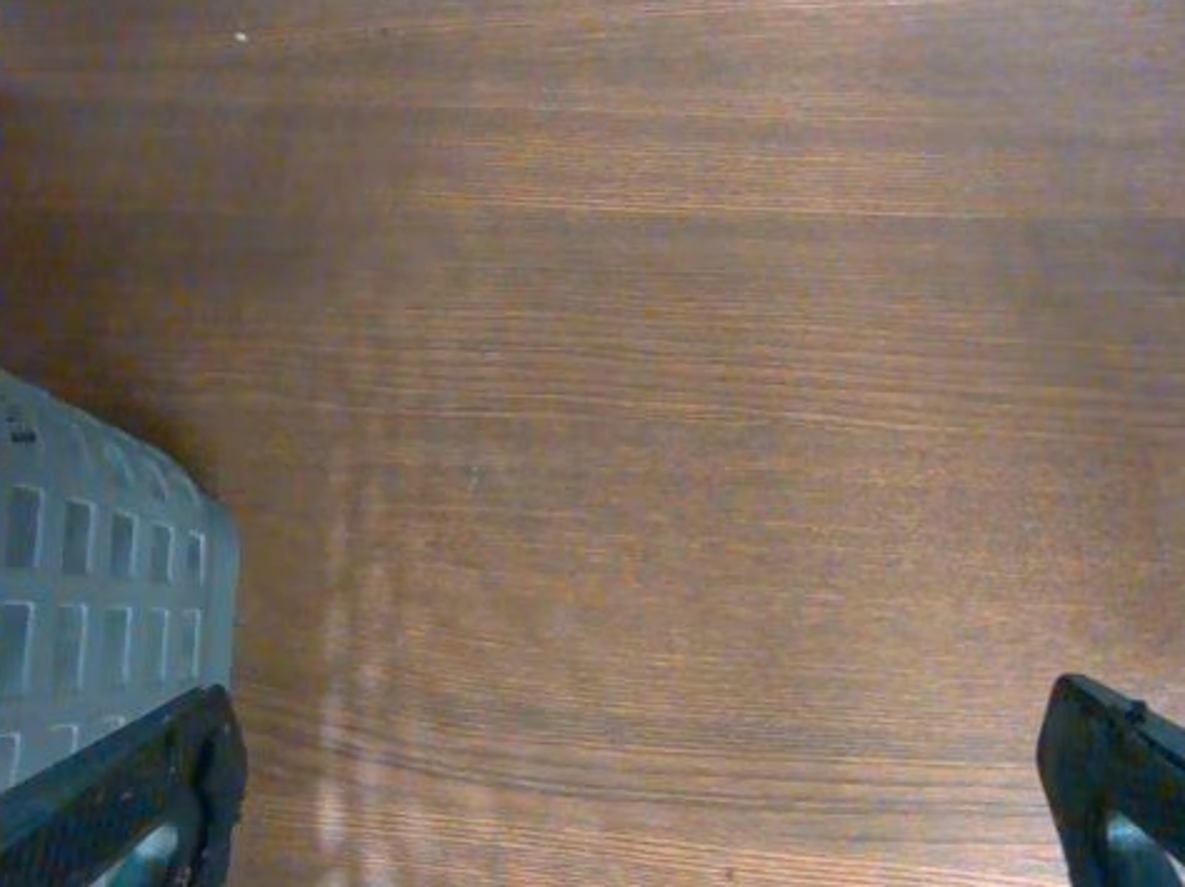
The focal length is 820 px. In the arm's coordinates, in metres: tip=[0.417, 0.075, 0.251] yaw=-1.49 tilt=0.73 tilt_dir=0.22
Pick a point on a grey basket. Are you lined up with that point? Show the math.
Grey basket: at (41, 548)
Spot straight below the gripper: (721, 678)
Gap right in the picture ~ -0.201 m
Gap up in the picture ~ 0.038 m
Picture right, in the arm's axes = (cos(yaw), sin(yaw)) = (cos(-1.49), sin(-1.49)) = (0.081, -0.997)
Picture up, in the arm's axes = (-sin(yaw), cos(yaw)) = (0.997, 0.081)
Move = gap right * picture right + gap up * picture up = -0.201 * (0.081, -0.997) + 0.038 * (0.997, 0.081) = (0.022, 0.203) m
New position = tip + move = (0.417, 0.075) + (0.022, 0.203) = (0.439, 0.278) m
Distance to move = sqrt(0.022**2 + 0.203**2) = 0.204 m
Lined up (within 0.02 m)? 0.204 >= 0.02, so no
